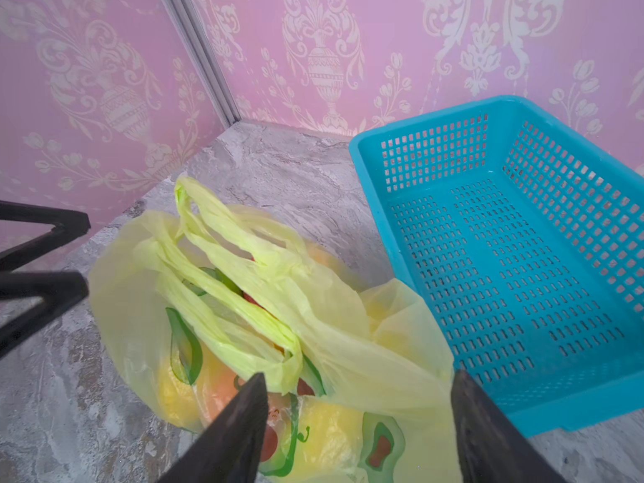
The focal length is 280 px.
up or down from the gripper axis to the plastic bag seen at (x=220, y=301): down
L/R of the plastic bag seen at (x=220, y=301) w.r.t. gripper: left
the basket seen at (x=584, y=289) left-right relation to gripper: right
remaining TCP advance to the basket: 191 millimetres
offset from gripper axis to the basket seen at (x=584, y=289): right 262 millimetres, then down 116 millimetres
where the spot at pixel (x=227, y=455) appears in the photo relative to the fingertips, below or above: below
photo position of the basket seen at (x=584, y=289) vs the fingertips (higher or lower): higher
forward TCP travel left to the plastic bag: 75 millimetres
